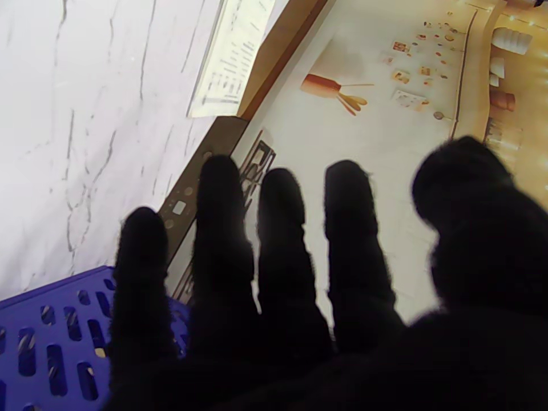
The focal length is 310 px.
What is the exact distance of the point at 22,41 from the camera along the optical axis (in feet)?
0.478

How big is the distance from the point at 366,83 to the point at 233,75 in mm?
326

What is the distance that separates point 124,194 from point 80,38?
0.181m

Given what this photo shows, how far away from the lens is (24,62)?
152 mm

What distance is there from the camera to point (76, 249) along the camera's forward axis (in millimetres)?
285

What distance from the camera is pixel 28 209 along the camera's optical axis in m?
0.202

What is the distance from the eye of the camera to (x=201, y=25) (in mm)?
315

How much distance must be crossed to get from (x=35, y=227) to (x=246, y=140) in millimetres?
440

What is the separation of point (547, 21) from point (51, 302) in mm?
1052

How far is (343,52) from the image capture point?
0.705 meters

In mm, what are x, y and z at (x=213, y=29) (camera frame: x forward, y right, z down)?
(348, -69, -201)

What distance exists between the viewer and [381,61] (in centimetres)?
69.7

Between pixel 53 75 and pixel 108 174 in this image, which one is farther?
pixel 108 174

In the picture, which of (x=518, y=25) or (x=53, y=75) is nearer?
(x=53, y=75)

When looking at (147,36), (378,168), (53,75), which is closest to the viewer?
(53,75)

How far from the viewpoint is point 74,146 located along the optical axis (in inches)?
8.56

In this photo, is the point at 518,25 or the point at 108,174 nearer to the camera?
the point at 108,174

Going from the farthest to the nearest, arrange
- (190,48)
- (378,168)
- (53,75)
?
(378,168)
(190,48)
(53,75)

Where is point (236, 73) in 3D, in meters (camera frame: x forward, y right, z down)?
(0.488, -0.060, -0.208)

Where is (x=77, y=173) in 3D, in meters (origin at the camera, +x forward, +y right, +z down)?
(0.234, -0.157, -0.026)

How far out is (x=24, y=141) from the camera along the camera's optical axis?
17.4 cm

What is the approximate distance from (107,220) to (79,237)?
4.0 cm

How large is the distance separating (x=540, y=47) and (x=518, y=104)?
0.172 meters
